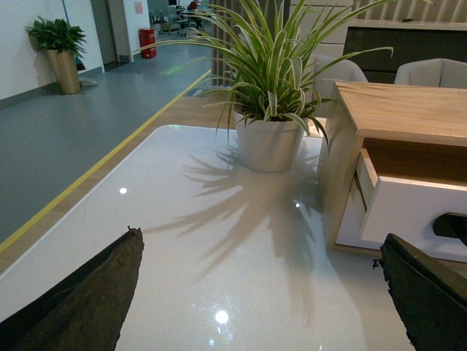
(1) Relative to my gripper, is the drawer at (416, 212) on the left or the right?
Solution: right
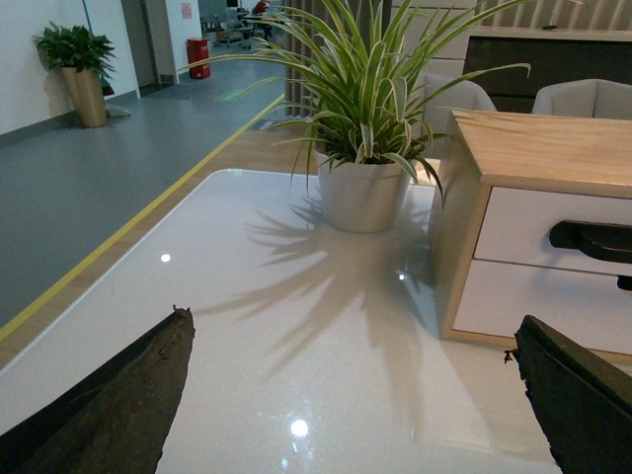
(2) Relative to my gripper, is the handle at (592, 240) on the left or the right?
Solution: right
